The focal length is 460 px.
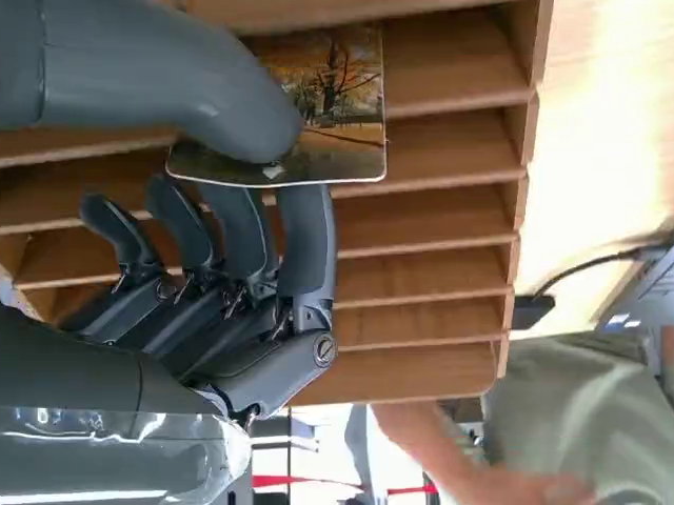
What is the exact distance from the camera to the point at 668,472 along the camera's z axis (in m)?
0.637

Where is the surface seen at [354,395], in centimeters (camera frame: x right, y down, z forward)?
(0.9, 7.5, 23.7)

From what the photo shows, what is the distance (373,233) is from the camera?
193mm

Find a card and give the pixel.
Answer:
(331, 115)

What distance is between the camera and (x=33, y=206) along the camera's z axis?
189mm

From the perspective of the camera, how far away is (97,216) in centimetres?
16.3

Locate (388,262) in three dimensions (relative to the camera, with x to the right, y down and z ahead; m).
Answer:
(0.024, 0.005, 0.214)

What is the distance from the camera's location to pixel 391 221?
0.194 metres

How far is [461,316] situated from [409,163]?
8.6cm

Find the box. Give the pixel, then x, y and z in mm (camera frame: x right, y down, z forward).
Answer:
(430, 264), at (43, 6, 210)

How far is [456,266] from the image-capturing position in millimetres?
208

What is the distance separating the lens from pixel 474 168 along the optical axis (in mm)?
168

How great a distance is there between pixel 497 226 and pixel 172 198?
0.417ft

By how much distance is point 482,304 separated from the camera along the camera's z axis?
0.221 meters
